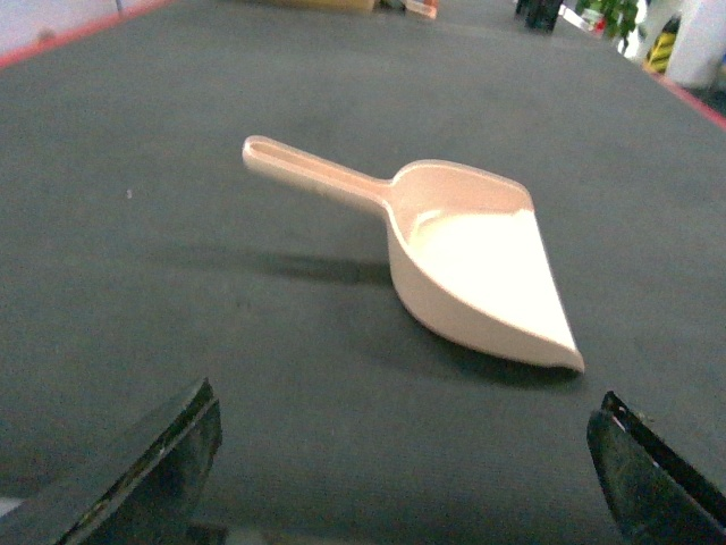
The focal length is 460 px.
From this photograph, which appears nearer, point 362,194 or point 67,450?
point 67,450

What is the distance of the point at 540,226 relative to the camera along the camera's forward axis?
497 mm

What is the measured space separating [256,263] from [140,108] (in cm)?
42.7

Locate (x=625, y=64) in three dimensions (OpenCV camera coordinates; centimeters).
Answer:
(64.0, -56.2, 115.5)

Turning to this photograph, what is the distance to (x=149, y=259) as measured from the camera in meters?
0.40

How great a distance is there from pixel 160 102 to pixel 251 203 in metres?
0.35

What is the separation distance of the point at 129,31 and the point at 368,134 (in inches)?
28.52

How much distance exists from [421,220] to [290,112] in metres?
0.35

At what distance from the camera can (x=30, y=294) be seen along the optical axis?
35.0 cm

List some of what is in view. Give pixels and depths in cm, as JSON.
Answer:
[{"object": "tray", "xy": [470, 260], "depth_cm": 42.9}]

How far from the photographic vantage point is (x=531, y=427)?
0.990 feet

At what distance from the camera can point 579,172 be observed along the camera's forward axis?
2.056ft

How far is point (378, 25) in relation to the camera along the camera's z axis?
1.29 metres

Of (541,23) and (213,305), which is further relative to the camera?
(541,23)

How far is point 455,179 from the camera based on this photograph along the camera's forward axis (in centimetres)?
48.2

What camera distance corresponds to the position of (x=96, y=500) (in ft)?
0.21

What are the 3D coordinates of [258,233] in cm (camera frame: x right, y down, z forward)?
(-11.1, -4.9, 43.9)

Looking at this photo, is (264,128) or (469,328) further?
(264,128)
